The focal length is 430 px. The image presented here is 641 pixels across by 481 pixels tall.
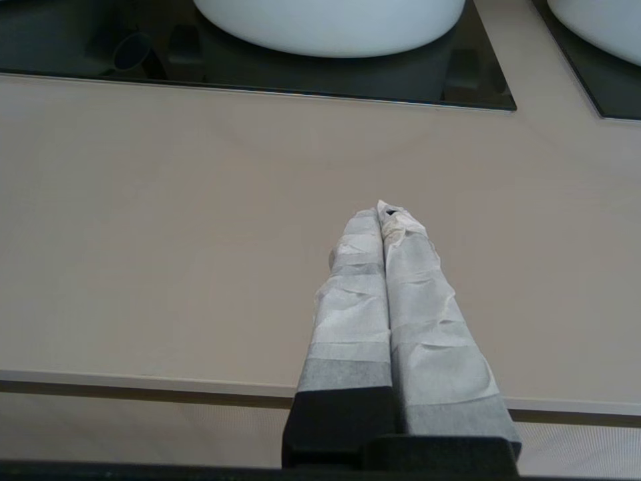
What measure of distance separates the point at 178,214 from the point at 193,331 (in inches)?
3.63

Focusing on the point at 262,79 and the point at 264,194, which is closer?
the point at 264,194

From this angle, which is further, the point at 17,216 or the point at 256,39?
the point at 256,39

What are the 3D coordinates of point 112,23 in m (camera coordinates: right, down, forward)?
(-0.217, -0.227, 0.460)

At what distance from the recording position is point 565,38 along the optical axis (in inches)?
17.89

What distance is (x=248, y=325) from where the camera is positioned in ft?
0.836

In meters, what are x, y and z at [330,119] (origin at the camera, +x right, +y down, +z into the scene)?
(0.009, -0.103, 0.369)

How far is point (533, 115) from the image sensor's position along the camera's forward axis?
0.377 meters

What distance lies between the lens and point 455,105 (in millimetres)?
381

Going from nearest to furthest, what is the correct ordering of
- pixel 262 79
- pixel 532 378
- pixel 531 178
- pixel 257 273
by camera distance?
1. pixel 532 378
2. pixel 257 273
3. pixel 531 178
4. pixel 262 79

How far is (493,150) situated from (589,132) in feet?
0.319

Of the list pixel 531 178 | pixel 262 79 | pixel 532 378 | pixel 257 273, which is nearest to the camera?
pixel 532 378

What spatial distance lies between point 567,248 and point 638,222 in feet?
0.225

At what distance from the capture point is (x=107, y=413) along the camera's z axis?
0.243m

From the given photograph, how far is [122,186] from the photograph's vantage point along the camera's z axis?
0.323 meters

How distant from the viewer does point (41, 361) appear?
243 millimetres

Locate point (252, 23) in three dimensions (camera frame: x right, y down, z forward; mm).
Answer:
(-63, -202, 404)

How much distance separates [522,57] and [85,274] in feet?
1.468

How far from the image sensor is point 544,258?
282mm

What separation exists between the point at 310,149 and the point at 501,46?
264mm

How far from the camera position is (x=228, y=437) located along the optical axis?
0.810 feet

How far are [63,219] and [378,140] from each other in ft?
0.788

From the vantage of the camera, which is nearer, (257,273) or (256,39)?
(257,273)
